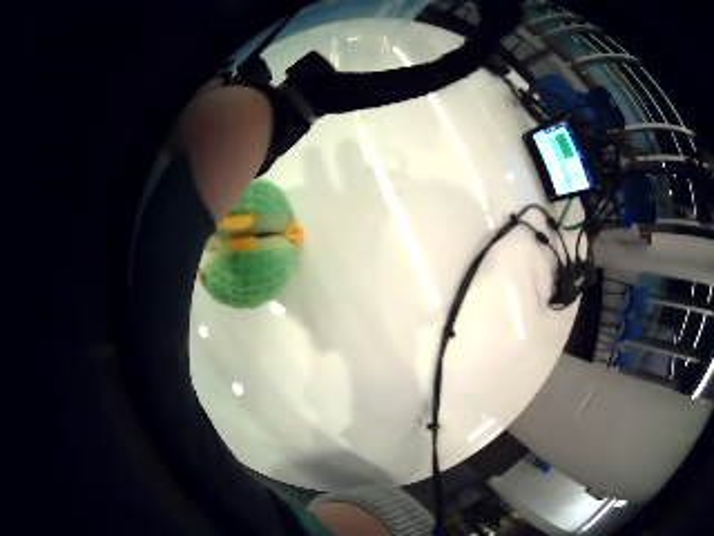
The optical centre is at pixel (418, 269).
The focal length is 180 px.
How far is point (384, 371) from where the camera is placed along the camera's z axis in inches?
5.62

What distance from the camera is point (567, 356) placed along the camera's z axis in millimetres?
444

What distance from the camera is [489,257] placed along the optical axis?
0.18 meters

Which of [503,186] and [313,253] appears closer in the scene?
[313,253]

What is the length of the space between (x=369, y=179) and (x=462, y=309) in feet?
0.47

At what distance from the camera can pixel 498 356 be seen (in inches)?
7.71

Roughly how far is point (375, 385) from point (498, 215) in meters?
0.21

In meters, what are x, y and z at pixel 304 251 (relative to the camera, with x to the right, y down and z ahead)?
(-0.083, -0.014, 0.117)

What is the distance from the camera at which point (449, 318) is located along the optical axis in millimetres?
163

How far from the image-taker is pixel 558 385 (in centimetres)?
43.8

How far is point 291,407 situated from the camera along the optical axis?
0.362 feet

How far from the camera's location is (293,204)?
0.11 metres

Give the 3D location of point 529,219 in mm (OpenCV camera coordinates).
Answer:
(151, -68, 213)

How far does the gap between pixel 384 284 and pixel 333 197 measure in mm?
78

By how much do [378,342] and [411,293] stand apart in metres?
0.05

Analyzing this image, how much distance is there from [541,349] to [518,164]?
11.13 inches

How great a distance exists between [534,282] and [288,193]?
0.28 m

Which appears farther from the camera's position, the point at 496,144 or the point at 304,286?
the point at 496,144

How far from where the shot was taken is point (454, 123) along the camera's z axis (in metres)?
0.16

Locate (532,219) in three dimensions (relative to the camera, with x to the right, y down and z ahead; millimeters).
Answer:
(157, -69, 216)
